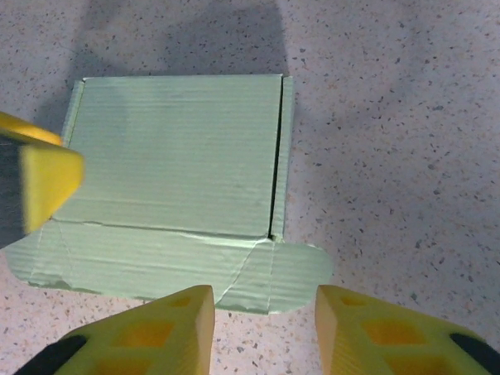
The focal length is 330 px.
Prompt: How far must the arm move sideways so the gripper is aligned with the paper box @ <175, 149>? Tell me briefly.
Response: I'd say 0.054 m to the left.

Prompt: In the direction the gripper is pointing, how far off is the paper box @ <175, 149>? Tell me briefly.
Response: Approx. 0.120 m.

